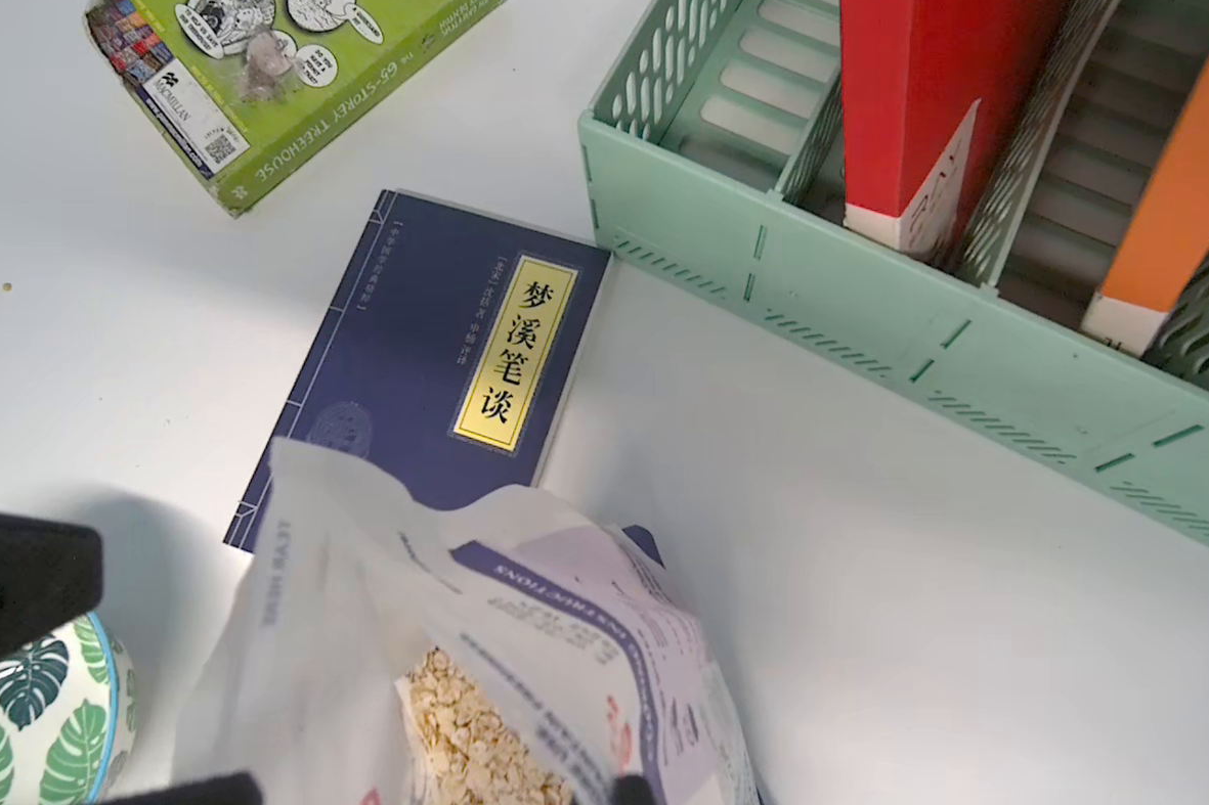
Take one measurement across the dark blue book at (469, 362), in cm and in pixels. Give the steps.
Actual span ≈ 13.2 cm
Endpoints: (326, 314), (564, 394)
Span in pixels = √((564 - 326)² + (394 - 314)²) = 251 px
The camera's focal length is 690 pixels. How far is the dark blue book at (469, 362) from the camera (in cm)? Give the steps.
Depth = focal length · actual span / span in pixels = 690 · 13.2 / 251 = 36.3 cm
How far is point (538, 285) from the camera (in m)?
0.351
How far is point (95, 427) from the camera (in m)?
0.352
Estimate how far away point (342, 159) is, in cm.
39.1
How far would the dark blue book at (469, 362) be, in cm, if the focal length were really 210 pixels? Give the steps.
Depth = focal length · actual span / span in pixels = 210 · 13.2 / 251 = 11.0 cm
